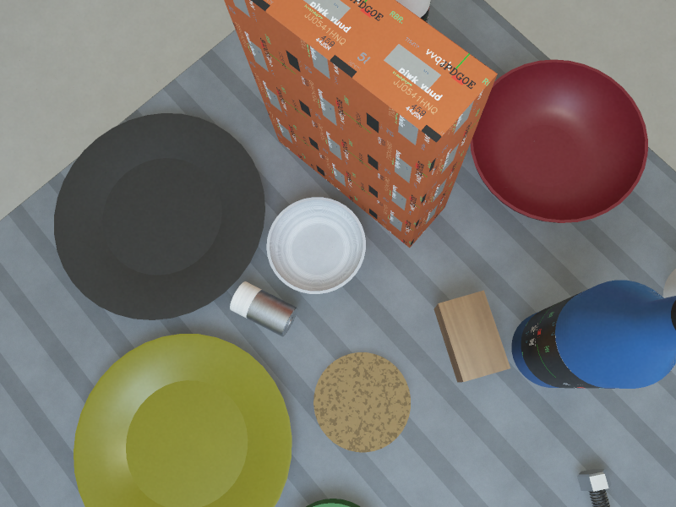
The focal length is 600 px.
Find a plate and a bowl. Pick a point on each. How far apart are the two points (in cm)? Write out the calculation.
Plate: at (159, 216), depth ~ 65.2 cm
Bowl: at (316, 245), depth ~ 63.5 cm
Difference across the image ~ 17.5 cm
Depth difference = 65.2 - 63.5 = 1.7 cm
Straight-line distance = sqrt(difference across the image**2 + depth difference**2) = sqrt(17.5**2 + 1.7**2) = 17.6 cm
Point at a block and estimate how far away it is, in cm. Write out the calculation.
Pixel: (471, 336)
Opposite edges: (459, 297), (484, 375)
Apparent span = sqrt((484 - 459)**2 + (375 - 297)**2) = 82 px
Real span ~ 7.6 cm
Distance = focal length * real span / apparent span = 600 * 7.6 / 82 = 55.6 cm
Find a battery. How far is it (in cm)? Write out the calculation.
Pixel: (263, 308)
Opposite edges: (235, 294), (291, 323)
Apparent span = sqrt((291 - 235)**2 + (323 - 294)**2) = 63 px
Real span ~ 6.4 cm
Distance = focal length * real span / apparent span = 600 * 6.4 / 63 = 61.0 cm
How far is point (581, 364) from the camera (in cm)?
41.9
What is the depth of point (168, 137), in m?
0.665
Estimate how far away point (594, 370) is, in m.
0.412
